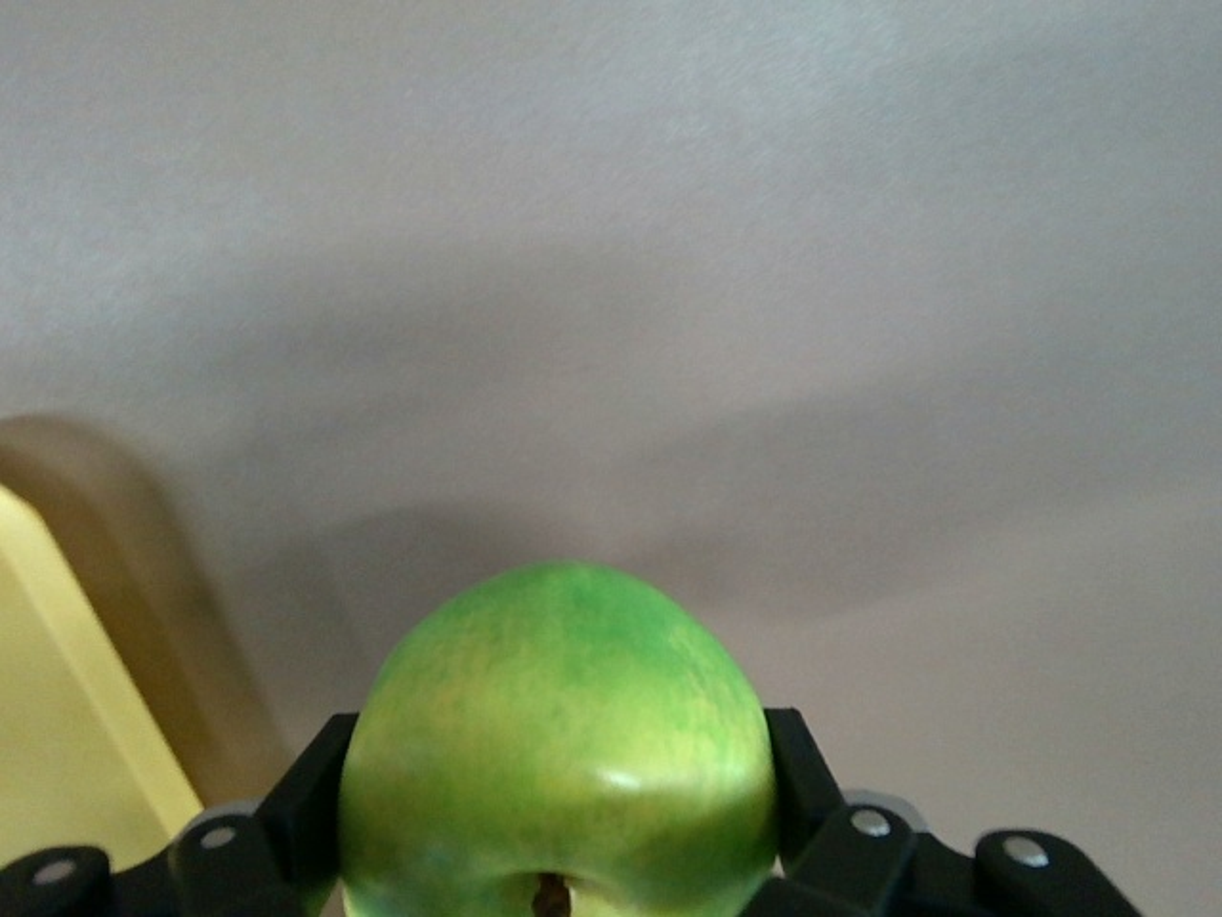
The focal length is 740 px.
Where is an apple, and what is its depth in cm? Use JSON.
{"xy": [562, 755], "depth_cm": 10.9}
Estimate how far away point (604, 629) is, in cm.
12.4
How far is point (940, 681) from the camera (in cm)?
27.8
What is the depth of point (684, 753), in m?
0.11
